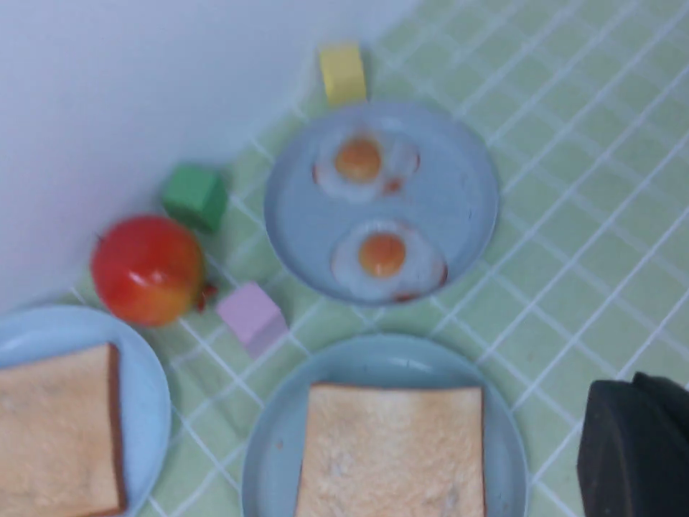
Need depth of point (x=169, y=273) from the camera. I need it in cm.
45.1 cm.
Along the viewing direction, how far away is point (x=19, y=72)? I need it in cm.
39.2 cm.
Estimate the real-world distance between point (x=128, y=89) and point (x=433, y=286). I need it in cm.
25.9 cm.
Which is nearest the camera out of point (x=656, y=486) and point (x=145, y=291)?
Point (x=656, y=486).
